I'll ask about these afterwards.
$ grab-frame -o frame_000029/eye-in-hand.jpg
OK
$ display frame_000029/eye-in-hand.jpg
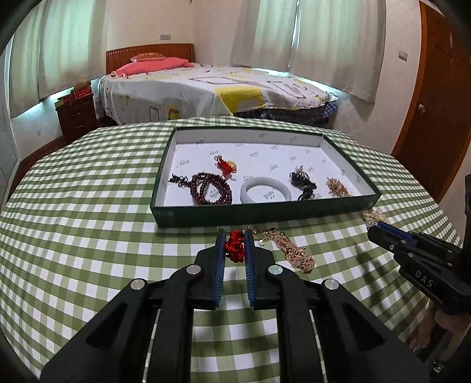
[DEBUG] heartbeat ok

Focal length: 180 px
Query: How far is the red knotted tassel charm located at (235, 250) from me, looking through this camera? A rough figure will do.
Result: 114 mm
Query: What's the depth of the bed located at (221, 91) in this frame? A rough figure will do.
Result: 504 mm
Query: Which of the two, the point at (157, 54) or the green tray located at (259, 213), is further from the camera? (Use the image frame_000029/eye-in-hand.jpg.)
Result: the point at (157, 54)
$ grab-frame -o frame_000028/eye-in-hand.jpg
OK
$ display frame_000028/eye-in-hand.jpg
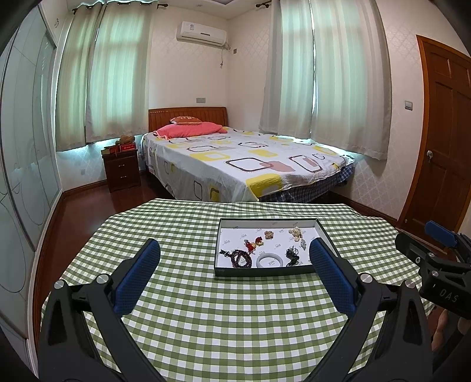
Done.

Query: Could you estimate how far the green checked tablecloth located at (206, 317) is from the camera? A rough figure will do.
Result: 295 mm
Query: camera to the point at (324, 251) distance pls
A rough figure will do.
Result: 94 mm
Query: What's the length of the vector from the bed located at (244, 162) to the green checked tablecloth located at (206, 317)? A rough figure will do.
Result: 891 mm
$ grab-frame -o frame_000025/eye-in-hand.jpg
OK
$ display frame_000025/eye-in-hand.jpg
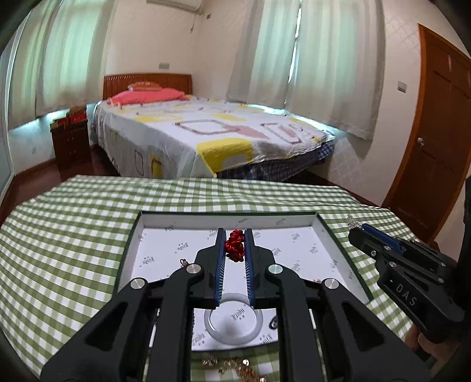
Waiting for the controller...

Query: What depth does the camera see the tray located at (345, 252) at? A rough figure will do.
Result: 248 mm
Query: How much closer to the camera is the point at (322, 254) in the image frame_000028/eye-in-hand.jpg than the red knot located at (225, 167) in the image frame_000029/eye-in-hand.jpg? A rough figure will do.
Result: 181 mm
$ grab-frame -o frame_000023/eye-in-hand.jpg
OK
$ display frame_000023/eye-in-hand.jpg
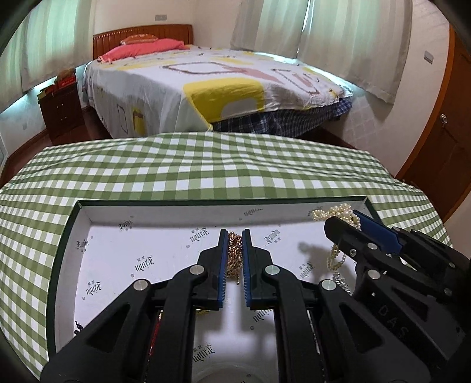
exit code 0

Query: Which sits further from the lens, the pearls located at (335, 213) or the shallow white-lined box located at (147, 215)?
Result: the shallow white-lined box
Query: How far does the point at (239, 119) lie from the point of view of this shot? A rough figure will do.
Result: 405 mm
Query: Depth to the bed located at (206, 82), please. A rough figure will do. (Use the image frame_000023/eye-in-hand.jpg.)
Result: 321 mm
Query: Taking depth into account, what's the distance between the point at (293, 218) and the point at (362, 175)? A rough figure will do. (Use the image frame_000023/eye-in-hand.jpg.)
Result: 257 mm
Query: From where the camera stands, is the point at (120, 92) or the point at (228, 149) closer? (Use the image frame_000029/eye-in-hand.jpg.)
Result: the point at (228, 149)
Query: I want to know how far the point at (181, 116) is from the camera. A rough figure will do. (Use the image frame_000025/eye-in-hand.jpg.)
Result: 842 mm
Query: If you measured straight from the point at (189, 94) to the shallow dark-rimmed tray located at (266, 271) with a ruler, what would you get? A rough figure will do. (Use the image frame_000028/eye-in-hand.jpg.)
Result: 2863 mm
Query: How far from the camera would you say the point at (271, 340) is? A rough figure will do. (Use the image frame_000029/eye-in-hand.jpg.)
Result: 112 mm
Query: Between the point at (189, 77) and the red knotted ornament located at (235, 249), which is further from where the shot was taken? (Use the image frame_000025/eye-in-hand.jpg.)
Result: the point at (189, 77)
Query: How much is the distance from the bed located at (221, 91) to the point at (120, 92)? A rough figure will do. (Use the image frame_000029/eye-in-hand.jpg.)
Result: 994 mm
